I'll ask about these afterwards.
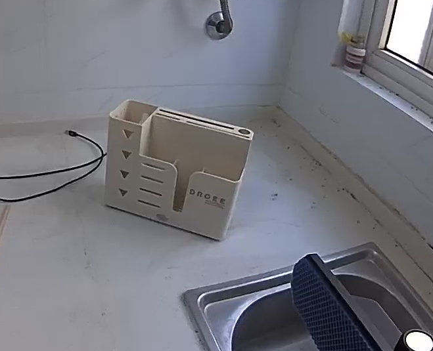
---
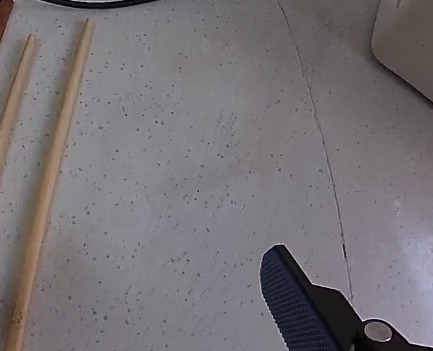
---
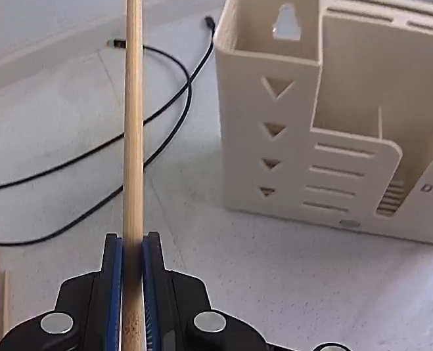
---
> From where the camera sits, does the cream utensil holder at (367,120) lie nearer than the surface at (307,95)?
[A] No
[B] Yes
A
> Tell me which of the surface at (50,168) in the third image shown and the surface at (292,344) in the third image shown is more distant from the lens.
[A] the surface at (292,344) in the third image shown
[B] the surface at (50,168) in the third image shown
B
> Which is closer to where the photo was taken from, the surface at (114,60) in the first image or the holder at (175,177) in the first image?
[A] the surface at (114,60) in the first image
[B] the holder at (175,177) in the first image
B
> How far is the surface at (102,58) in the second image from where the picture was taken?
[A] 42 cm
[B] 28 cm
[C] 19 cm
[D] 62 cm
C
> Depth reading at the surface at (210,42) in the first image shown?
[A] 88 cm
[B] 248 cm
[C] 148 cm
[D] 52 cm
A
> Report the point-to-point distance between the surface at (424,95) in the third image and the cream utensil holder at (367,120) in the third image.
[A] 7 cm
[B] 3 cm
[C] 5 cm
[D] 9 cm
C
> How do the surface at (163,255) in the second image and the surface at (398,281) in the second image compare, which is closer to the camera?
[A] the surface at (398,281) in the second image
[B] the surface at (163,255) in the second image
B
